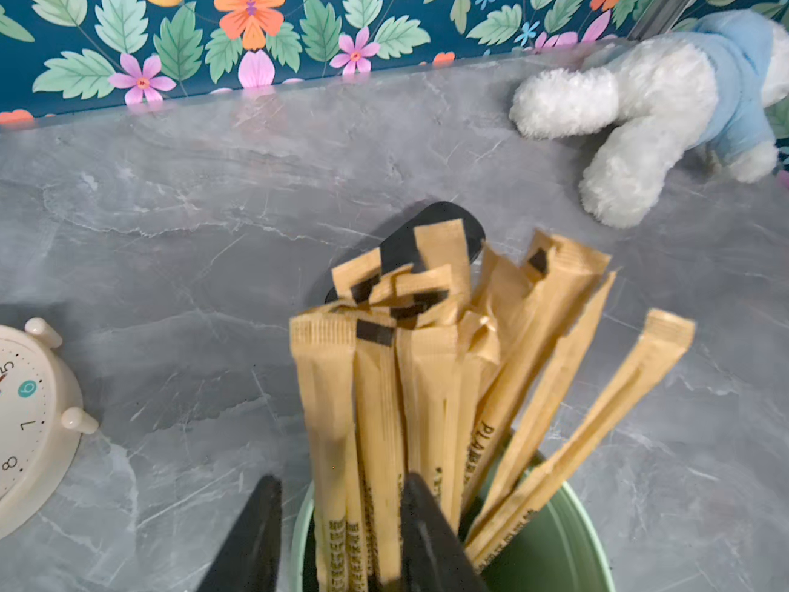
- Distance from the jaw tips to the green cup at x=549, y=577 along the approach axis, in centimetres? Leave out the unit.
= 2.1
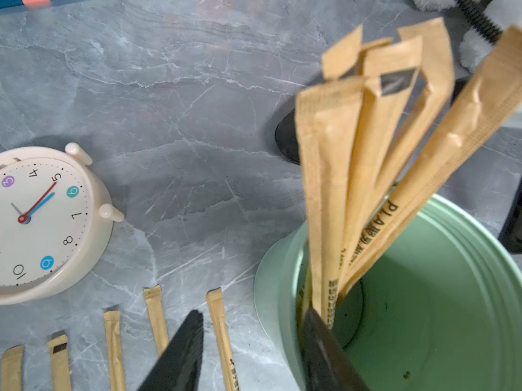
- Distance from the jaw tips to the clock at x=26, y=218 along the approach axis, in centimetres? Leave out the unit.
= 11.6
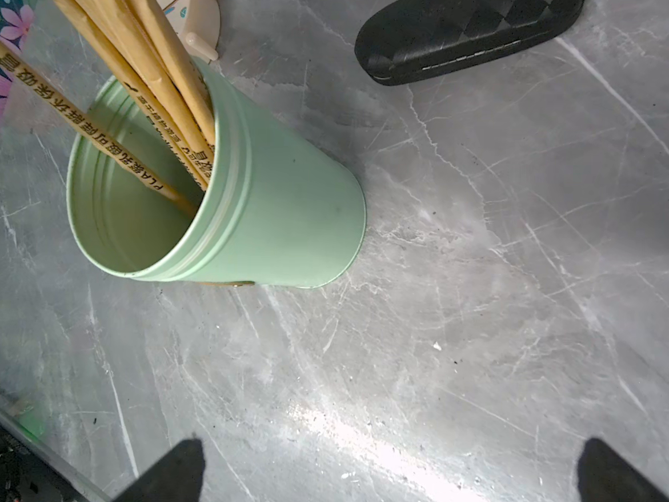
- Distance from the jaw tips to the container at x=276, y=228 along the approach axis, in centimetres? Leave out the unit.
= 13.0
